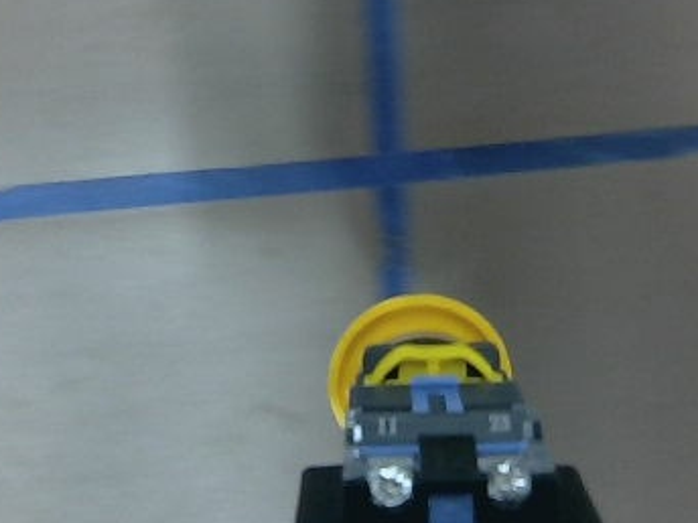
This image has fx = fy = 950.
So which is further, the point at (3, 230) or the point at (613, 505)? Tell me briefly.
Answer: The point at (613, 505), by depth.
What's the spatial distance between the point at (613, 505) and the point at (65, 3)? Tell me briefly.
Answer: About 25.8cm, straight-line.
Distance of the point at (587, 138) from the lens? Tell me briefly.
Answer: Approximately 31.9cm.
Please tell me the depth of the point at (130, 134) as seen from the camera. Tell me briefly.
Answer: That's 30.0cm.
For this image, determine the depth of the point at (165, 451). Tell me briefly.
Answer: The camera is 32.7cm from the point at (165, 451).
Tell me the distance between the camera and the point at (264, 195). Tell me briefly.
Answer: The camera is 31.0cm from the point at (264, 195).
